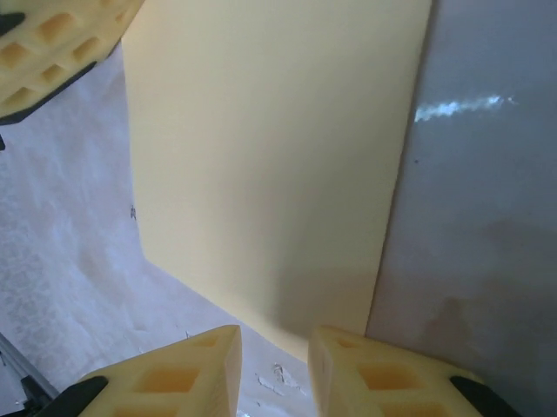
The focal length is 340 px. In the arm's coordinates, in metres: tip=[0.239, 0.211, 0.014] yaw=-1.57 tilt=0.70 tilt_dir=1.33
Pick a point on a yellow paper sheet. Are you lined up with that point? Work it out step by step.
Yellow paper sheet: pixel (270, 104)
Where the gripper would land if lowered vertically: (288, 335)
Gap right in the picture ≈ -0.003 m
Gap up in the picture ≈ 0.062 m
Picture right, in the arm's axes = (cos(yaw), sin(yaw)) = (cos(-1.57), sin(-1.57)) = (0.001, -1.000)
Picture up, in the arm's axes = (-sin(yaw), cos(yaw)) = (1.000, 0.001)
Move = gap right × picture right + gap up × picture up = -0.003 × (0.001, -1.000) + 0.062 × (1.000, 0.001) = (0.062, 0.003) m
Target = tip + move = (0.239, 0.211) + (0.062, 0.003) = (0.301, 0.214) m
Length of the move = √(0.062² + 0.003²) = 0.062 m
Lined up (within 0.02 m)? 0.062 ≥ 0.02, so no
